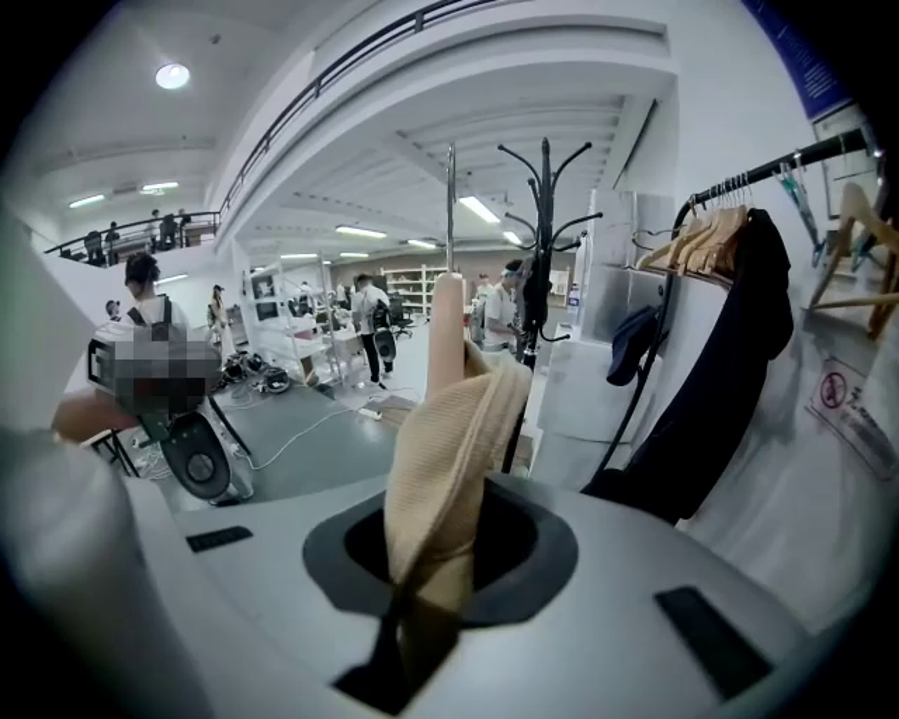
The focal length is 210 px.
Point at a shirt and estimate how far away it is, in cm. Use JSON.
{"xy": [367, 298], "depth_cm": 268.4}
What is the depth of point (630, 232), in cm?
62.7
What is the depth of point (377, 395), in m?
2.78
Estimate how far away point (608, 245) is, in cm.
69.1
